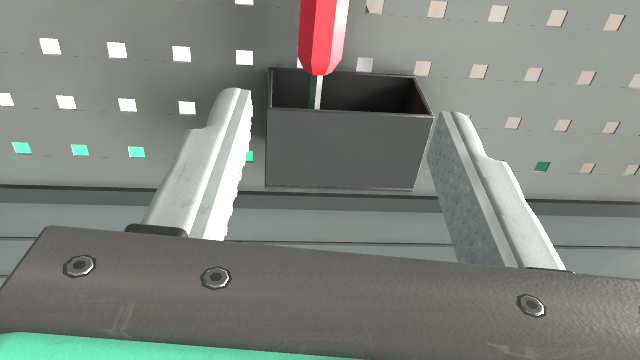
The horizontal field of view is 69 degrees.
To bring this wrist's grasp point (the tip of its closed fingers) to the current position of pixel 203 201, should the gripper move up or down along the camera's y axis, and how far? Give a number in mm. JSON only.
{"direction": "down", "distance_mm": 24}

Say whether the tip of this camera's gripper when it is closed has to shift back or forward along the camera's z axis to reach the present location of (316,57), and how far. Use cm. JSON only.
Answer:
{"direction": "forward", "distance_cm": 10.1}

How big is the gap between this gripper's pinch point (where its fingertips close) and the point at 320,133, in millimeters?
116

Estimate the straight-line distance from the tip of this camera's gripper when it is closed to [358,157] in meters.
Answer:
0.13

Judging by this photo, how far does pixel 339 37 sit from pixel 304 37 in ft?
0.07

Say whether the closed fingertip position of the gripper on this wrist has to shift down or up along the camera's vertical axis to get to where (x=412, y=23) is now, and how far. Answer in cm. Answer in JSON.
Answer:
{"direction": "up", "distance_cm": 8.0}

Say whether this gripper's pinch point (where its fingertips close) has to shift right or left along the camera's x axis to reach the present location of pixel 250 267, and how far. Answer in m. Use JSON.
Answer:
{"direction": "left", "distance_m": 0.019}

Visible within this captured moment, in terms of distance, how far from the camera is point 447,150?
0.15 metres

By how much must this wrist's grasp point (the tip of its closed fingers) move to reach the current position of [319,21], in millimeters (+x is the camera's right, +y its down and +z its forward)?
(-8, -66, 87)

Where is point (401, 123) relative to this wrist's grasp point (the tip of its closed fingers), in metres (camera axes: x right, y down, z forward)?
(0.041, -0.015, 0.115)

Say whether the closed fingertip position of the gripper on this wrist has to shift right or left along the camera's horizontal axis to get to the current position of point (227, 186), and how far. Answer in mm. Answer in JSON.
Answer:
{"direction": "left", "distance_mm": 32}

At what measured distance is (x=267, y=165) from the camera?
292mm

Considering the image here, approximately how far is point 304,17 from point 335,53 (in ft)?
0.09

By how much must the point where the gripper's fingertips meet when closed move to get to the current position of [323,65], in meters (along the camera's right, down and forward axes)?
(-0.006, -0.047, 0.105)

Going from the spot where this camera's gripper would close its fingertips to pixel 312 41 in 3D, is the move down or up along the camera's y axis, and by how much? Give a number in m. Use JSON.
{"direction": "up", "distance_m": 0.058}

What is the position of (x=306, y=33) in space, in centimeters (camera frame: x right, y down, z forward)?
(-0.7, -8.1, 25.9)

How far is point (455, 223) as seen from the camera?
0.13m

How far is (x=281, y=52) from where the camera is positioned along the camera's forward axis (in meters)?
0.30

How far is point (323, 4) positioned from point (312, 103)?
0.07m

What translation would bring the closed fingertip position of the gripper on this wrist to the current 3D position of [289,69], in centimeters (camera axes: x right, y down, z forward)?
(-2.8, -5.4, 14.4)
